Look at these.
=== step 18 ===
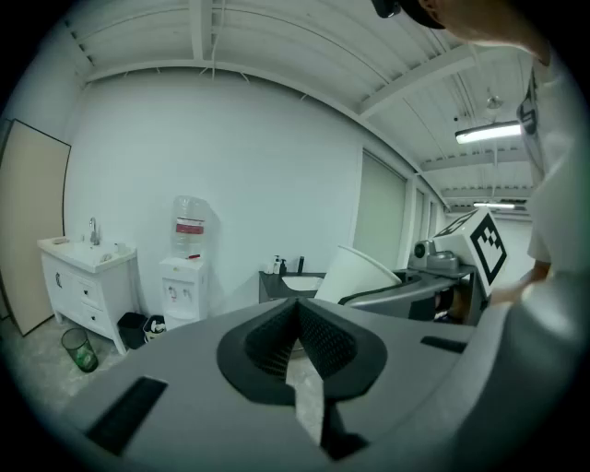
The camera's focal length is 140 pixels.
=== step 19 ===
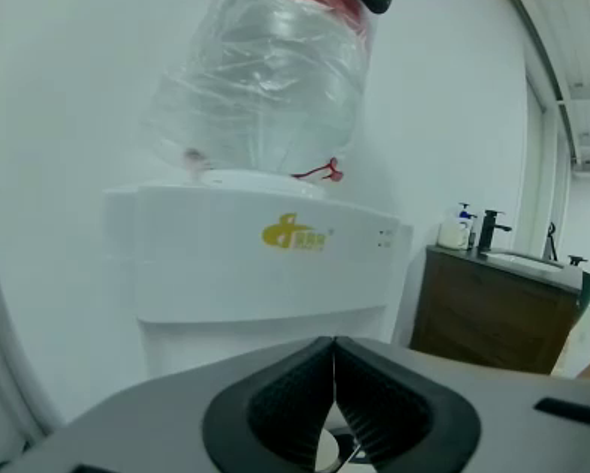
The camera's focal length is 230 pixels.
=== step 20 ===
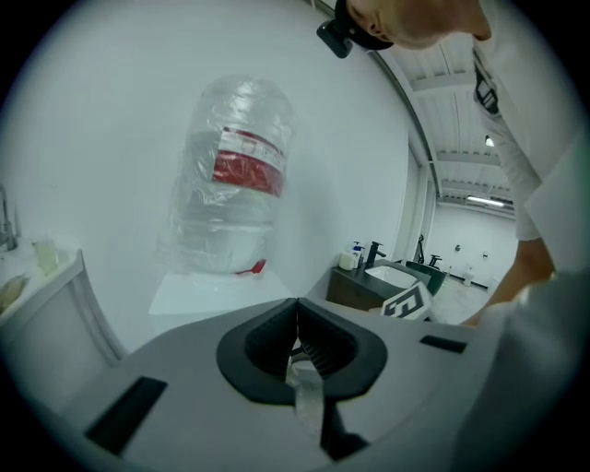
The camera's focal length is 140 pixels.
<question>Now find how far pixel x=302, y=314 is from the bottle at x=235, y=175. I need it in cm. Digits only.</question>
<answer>22.9</answer>
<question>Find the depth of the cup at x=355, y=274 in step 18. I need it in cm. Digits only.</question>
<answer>12.0</answer>
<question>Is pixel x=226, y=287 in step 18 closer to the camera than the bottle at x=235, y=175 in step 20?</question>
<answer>nope</answer>
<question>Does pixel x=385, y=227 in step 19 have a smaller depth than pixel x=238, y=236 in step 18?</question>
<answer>yep</answer>
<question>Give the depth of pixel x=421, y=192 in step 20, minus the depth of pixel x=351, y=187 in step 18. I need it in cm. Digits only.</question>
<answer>60.8</answer>
